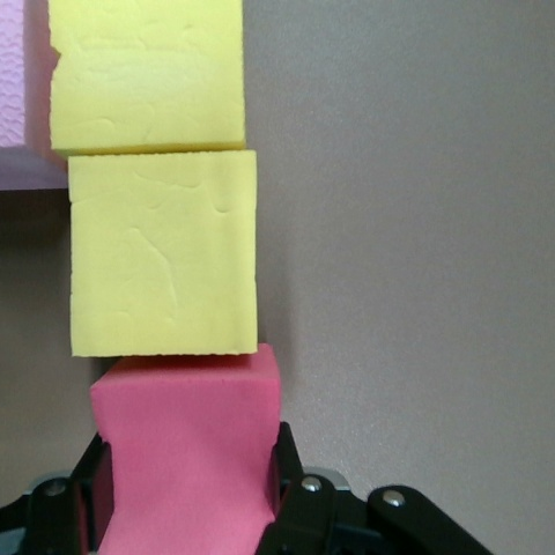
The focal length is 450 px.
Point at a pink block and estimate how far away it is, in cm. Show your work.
Location: (190, 422)
Opposite edges: (112, 449), (271, 449)
Apparent span = 271 - 112 = 159 px
Actual span: about 4.8 cm
Distance from the camera = focal length * actual span / apparent span = 450 * 4.8 / 159 = 13.6 cm
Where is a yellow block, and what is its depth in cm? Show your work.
Location: (164, 222)
Opposite edges: (162, 155), (164, 352)
Apparent span = sqrt((164 - 162)^2 + (352 - 155)^2) = 197 px
Actual span: about 6.2 cm
Distance from the camera = focal length * actual span / apparent span = 450 * 6.2 / 197 = 14.2 cm
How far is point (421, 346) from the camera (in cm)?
19.7
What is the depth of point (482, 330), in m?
0.196
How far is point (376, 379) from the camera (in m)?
0.197
